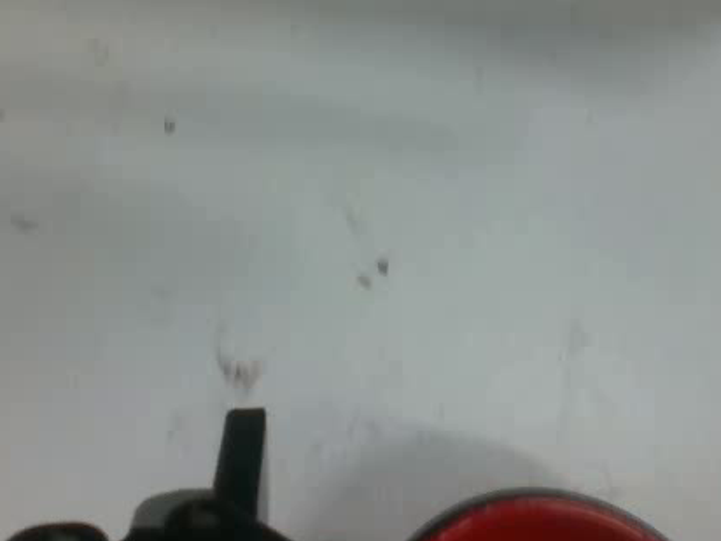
Query: What depth would a depth sensor at the camera report for the surface at (60,223)?
A) 4.6 centimeters
B) 21.0 centimeters
C) 9.8 centimeters
D) 45.0 centimeters
Result: D
Query: Is the surface at (413,42) located more distant from the camera compared to the surface at (32,384)?
A) No
B) Yes
Result: B
Query: Length of the straight line joining the surface at (413,42) and the surface at (284,230)?
A) 22.3 centimeters
B) 12.4 centimeters
C) 3.8 centimeters
D) 6.9 centimeters
Result: B
Query: How far from the camera would you say the surface at (321,118) is?
A) 49.7 centimeters
B) 85.9 centimeters
Result: A
Query: Based on this photo, what's the distance between the surface at (321,118) and the surface at (32,384)?
A) 10.3 centimeters
B) 31.1 centimeters
C) 17.9 centimeters
Result: C
Query: What distance separates the surface at (335,189) from the camera?
A) 22.1 centimeters
B) 48.5 centimeters
Result: B
Query: From this vantage point, how far off is the surface at (333,361)?
A) 80.5 centimeters
B) 14.5 centimeters
C) 45.4 centimeters
D) 25.6 centimeters
Result: C
Query: From the camera, how far is the surface at (284,230)?
A) 26.4 centimeters
B) 47.2 centimeters
C) 84.3 centimeters
Result: B
